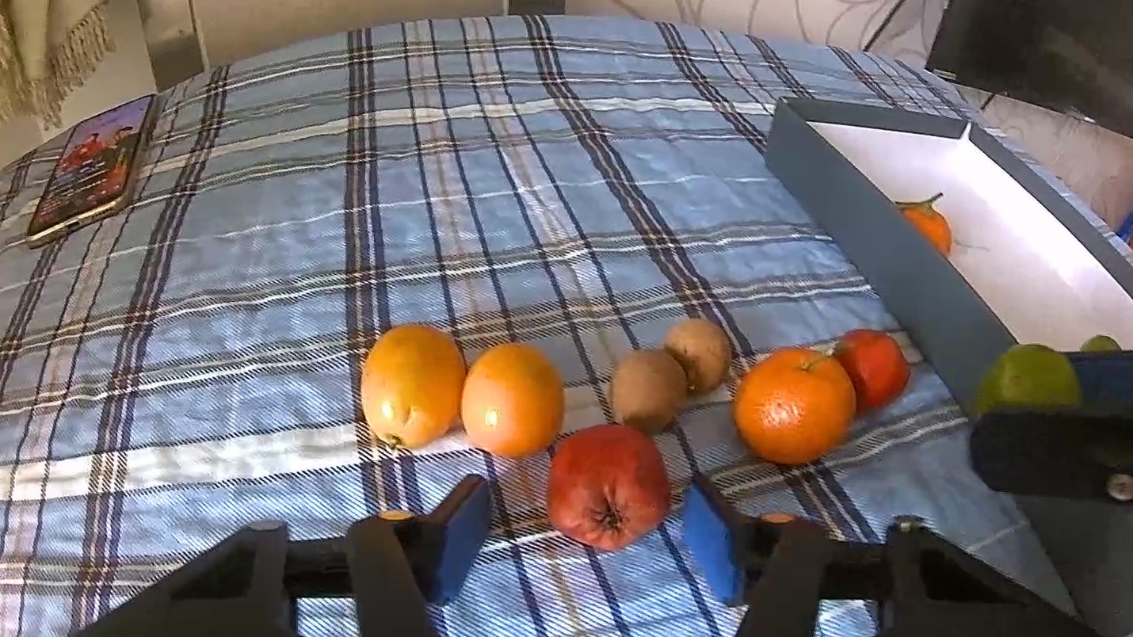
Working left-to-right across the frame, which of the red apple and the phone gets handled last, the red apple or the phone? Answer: the red apple
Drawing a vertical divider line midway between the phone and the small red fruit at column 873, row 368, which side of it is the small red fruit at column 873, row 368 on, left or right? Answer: right
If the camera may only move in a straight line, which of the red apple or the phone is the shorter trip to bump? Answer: the red apple
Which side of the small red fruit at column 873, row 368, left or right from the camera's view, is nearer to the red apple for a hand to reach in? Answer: left
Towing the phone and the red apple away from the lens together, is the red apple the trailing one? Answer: yes
